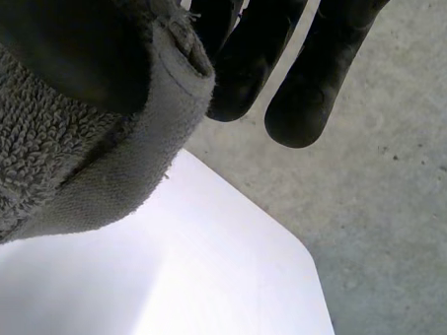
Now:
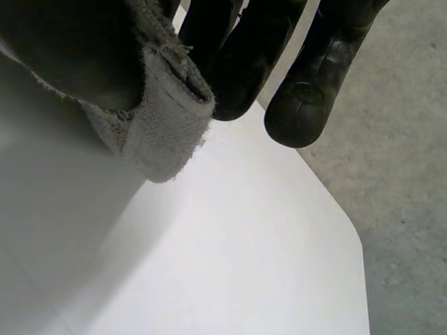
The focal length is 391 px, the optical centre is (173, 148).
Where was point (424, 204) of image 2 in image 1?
[356, 206]
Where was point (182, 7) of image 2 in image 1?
hidden
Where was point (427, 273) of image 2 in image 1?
[377, 268]
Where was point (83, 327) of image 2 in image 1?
out of view
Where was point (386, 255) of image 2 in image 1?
[337, 262]
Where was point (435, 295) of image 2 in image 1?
[389, 287]
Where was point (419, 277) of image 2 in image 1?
[371, 274]
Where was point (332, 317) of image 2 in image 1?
out of view
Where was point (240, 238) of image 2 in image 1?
[189, 298]
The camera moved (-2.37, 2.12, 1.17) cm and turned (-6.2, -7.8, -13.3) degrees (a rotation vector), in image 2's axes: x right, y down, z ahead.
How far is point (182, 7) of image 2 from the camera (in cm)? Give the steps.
Same point in image 1: hidden, so can't triangulate
Estimated depth ≈ 65.7 cm
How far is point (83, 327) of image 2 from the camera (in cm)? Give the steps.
Same point in image 1: out of view, so can't triangulate
Estimated depth ≈ 18.4 cm
